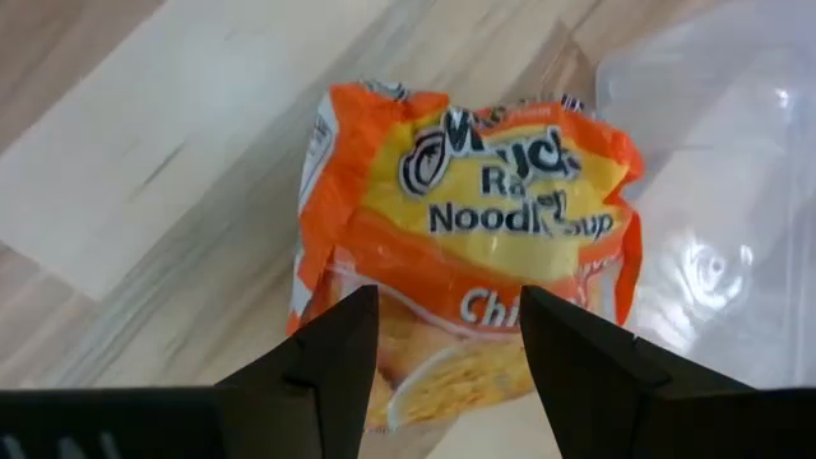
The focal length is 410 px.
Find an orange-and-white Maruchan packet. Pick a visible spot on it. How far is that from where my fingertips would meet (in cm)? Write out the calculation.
Where the fingertips would meet: pixel (450, 305), depth ~ 11.0 cm
Orange-and-white Maruchan packet: pixel (463, 205), depth ~ 10.4 cm
Ahead = object depth - fingertip depth = 10.4 - 11.0 = -0.6 cm
Right of the fingertips ~ 0.3 cm
Down from the fingertips ~ -2.6 cm
Total distance = sqrt(ahead**2 + right**2 + down**2) = sqrt((-0.6)**2 + 0.3**2 + (-2.6)**2) = 2.7 cm
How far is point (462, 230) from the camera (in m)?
0.104
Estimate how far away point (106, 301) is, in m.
0.126
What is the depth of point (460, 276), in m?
0.105
